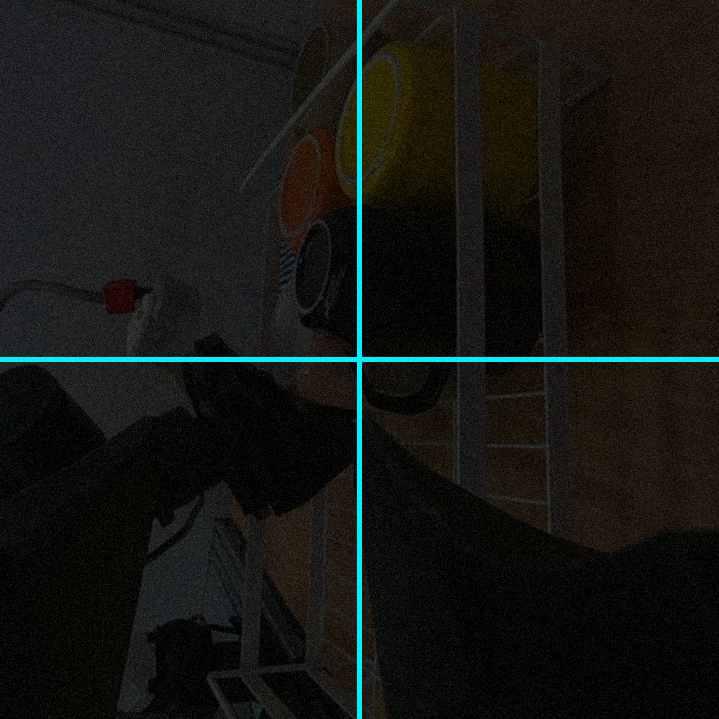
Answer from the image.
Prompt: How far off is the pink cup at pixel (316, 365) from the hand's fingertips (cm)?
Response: 19.1 centimeters.

